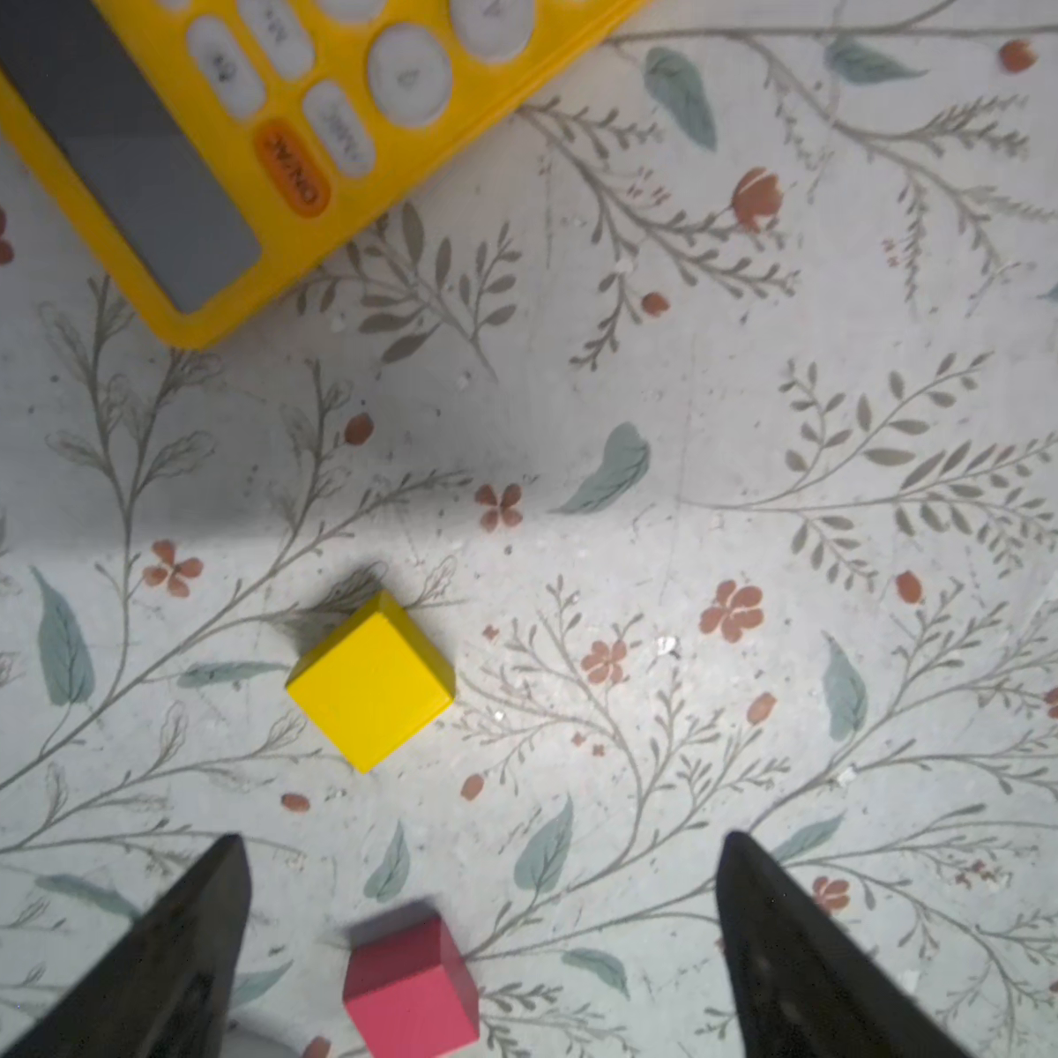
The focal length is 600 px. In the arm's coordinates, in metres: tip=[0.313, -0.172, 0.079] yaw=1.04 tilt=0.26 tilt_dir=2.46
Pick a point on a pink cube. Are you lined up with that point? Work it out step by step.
Pink cube: at (413, 997)
Spot straight below the gripper: (465, 676)
Error right in the picture ≈ -0.015 m
Error up in the picture ≈ -0.084 m
Picture right, in the arm's axes = (cos(yaw), sin(yaw)) = (cos(1.04), sin(1.04)) = (0.506, 0.862)
Picture up, in the arm's axes = (-sin(yaw), cos(yaw)) = (-0.862, 0.506)
Move = error right × picture right + error up × picture up = -0.015 × (0.506, 0.862) + (-0.084) × (-0.862, 0.506) = (0.065, -0.055) m
New position = tip + move = (0.313, -0.172) + (0.065, -0.055) = (0.378, -0.227) m
Distance to move = √(0.065² + (-0.055)²) = 0.085 m
Lined up (within 0.02 m)? 0.085 ≥ 0.02, so no
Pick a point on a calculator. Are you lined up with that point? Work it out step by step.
Calculator: at (219, 130)
Spot straight below the gripper: (465, 676)
Error right in the picture ≈ -0.047 m
Error up in the picture ≈ 0.115 m
Picture right, in the arm's axes = (cos(yaw), sin(yaw)) = (cos(1.04), sin(1.04)) = (0.506, 0.862)
Picture up, in the arm's axes = (-sin(yaw), cos(yaw)) = (-0.862, 0.506)
Move = error right × picture right + error up × picture up = -0.047 × (0.506, 0.862) + 0.115 × (-0.862, 0.506) = (-0.123, 0.018) m
New position = tip + move = (0.313, -0.172) + (-0.123, 0.018) = (0.190, -0.154) m
Distance to move = √((-0.123)² + 0.018²) = 0.124 m
Lined up (within 0.02 m)? 0.124 ≥ 0.02, so no
